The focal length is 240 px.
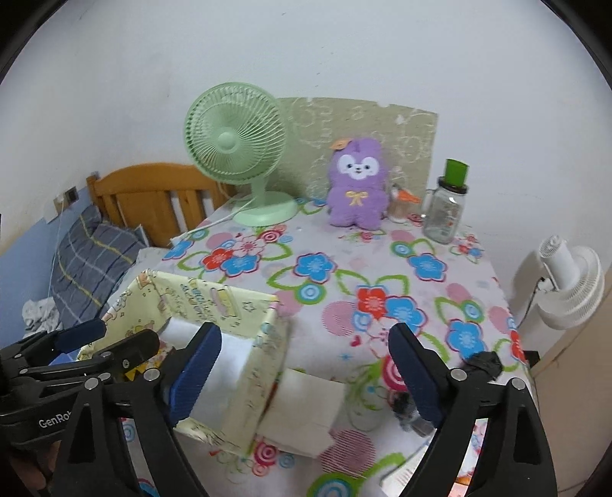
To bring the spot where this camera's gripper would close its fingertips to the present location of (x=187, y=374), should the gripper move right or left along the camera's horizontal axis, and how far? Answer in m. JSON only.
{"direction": "left", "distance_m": 0.045}

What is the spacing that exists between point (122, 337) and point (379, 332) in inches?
13.43

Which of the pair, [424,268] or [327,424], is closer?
[327,424]

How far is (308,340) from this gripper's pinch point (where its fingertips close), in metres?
0.184

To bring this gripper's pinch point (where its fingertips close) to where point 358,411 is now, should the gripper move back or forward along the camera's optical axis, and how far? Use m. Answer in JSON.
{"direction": "forward", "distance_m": 0.092}

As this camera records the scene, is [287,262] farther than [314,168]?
No

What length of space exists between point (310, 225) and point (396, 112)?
355mm

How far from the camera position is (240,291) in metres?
0.238

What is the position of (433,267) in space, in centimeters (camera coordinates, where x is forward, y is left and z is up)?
(41.0, -25.3, -1.2)

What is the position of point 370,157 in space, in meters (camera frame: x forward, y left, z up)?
(0.488, -0.152, 0.240)

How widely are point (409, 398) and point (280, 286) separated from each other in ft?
0.841

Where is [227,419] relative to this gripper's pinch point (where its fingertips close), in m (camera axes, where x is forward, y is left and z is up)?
(0.007, 0.056, -0.078)

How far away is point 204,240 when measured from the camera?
49.5 cm

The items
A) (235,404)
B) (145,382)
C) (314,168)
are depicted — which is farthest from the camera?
(314,168)

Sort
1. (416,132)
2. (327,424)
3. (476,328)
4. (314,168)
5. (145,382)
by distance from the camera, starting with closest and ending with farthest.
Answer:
(145,382)
(327,424)
(476,328)
(416,132)
(314,168)

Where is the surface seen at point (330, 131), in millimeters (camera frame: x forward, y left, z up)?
(529, -66, 329)

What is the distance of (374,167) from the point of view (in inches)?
18.97

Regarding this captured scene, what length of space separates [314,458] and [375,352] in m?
0.156

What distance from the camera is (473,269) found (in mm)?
402

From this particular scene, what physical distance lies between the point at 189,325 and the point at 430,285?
397 millimetres

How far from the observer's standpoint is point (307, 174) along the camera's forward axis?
2.027ft

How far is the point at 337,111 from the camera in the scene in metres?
0.492

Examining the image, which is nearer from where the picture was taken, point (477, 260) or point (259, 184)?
point (477, 260)

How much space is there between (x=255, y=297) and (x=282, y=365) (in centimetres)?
10.1

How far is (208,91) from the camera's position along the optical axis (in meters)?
0.326

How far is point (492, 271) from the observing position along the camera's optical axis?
395mm

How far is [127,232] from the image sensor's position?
0.804 m
